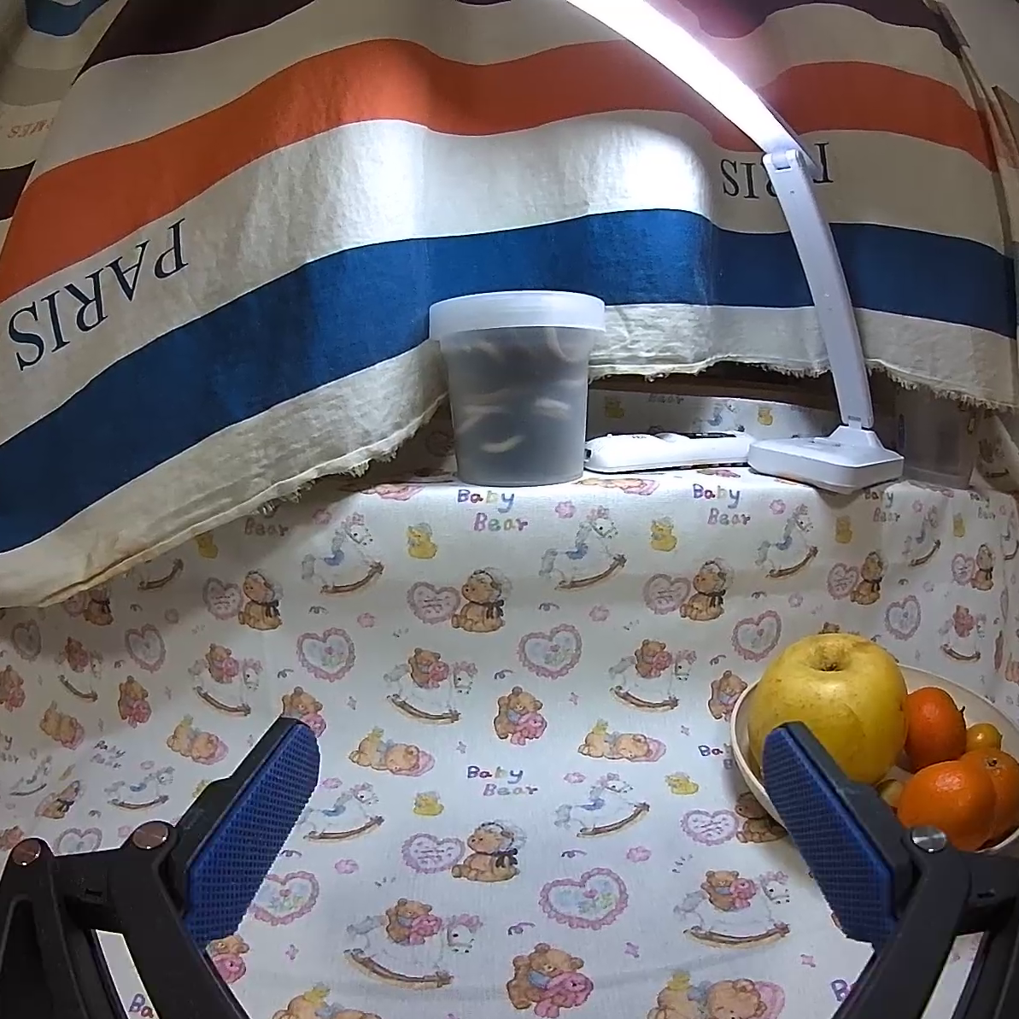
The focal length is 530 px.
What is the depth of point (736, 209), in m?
0.32
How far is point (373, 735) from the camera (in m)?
0.29
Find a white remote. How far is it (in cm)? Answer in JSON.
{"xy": [669, 449], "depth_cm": 32.9}
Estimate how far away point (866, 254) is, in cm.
25.5
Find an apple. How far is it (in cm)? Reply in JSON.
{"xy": [831, 714], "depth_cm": 19.5}
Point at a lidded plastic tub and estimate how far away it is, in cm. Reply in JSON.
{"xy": [515, 385], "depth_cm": 26.9}
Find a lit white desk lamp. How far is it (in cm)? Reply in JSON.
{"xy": [831, 449], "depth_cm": 30.8}
